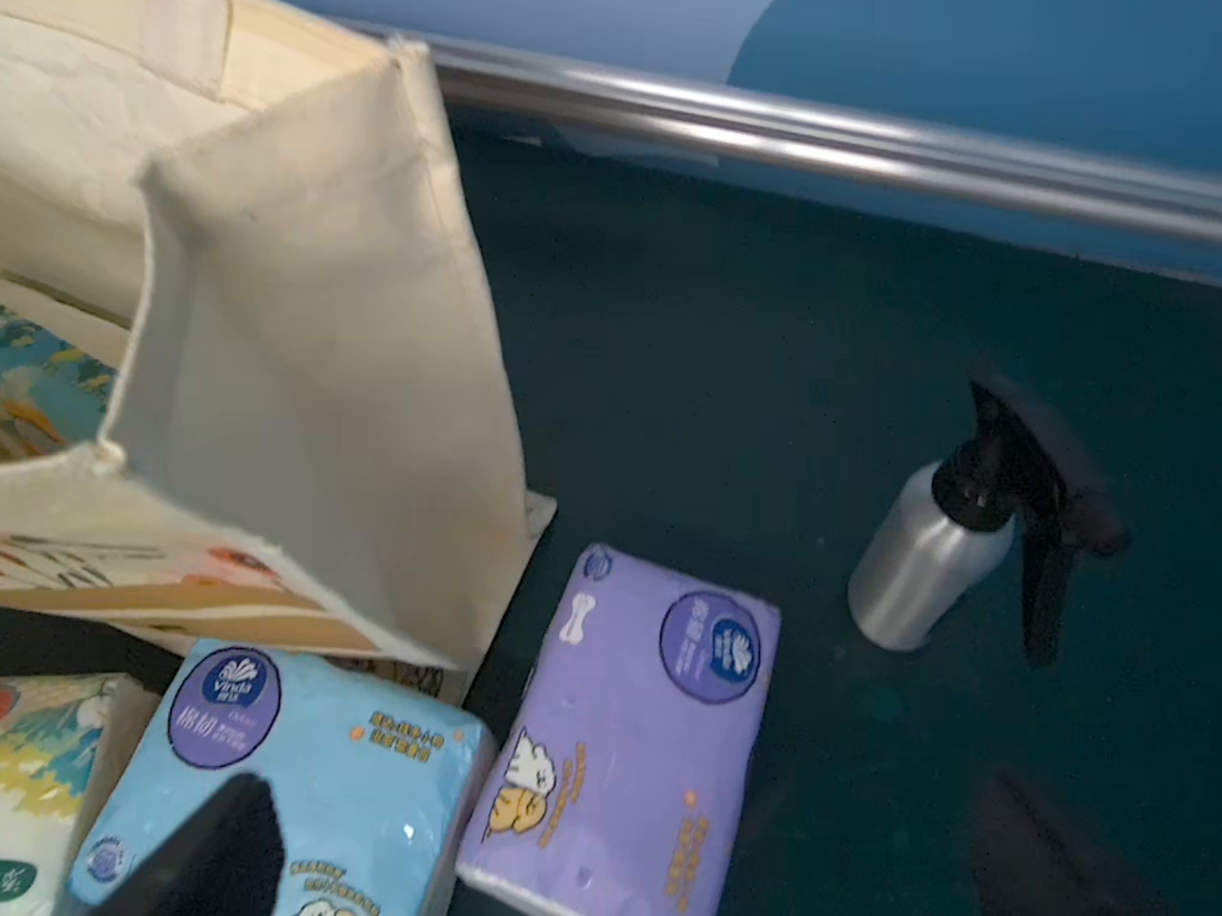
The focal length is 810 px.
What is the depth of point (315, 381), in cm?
23.4
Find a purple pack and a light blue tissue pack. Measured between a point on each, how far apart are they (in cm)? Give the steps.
Purple pack: pixel (609, 809), depth ≈ 32.7 cm
Light blue tissue pack: pixel (369, 759), depth ≈ 33.5 cm
Offset across the image ≈ 10.1 cm
Depth offset = 33.5 - 32.7 = 0.8 cm
Straight-line distance = sqrt(offset across the image^2 + depth offset^2) = sqrt(10.1^2 + 0.8^2) = 10.1 cm
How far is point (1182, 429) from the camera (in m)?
0.503
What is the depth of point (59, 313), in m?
0.397
